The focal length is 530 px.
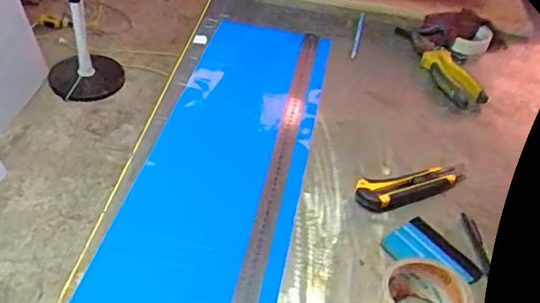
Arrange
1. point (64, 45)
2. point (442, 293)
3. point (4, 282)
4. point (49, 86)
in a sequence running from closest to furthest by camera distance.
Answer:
point (442, 293) → point (4, 282) → point (49, 86) → point (64, 45)

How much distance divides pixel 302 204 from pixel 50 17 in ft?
6.155

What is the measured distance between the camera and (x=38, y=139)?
1741mm

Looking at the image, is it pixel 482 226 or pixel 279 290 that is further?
pixel 482 226

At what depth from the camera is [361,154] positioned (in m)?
0.712

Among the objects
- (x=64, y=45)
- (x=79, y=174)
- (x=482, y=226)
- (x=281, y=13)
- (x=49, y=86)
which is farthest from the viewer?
(x=64, y=45)

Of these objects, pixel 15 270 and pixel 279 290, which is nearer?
pixel 279 290

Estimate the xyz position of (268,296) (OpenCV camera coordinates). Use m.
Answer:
(-0.001, 0.151, 0.552)

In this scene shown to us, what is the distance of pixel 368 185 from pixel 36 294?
1054 mm

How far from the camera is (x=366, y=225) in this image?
0.630m

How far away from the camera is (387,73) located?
0.872 meters

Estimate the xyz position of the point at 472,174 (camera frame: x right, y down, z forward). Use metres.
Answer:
(0.275, 0.031, 0.719)

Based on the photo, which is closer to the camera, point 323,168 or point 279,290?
point 279,290

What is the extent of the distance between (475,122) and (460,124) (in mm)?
25

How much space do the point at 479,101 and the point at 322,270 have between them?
16.05 inches

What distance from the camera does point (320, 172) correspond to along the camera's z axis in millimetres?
684

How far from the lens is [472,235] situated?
638 millimetres

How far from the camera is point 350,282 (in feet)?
1.892

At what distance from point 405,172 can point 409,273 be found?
188 millimetres

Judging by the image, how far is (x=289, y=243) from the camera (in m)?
0.611

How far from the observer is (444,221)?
0.647 m

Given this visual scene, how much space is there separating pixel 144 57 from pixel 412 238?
68.08 inches

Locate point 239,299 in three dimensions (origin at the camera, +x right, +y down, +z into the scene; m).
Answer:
(-0.032, 0.152, 0.546)
